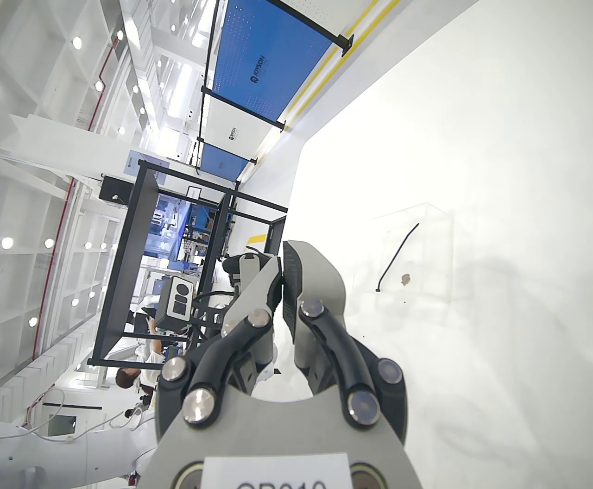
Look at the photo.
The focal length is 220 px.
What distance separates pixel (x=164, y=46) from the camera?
From the viewpoint of this photo, pixel (x=164, y=46) is 3782 millimeters away.

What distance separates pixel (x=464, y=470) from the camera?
From the viewpoint of this photo, pixel (x=464, y=470) is 166 millimeters away.

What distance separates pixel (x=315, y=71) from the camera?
From the viewpoint of this photo, pixel (x=315, y=71) is 2099 millimeters away.

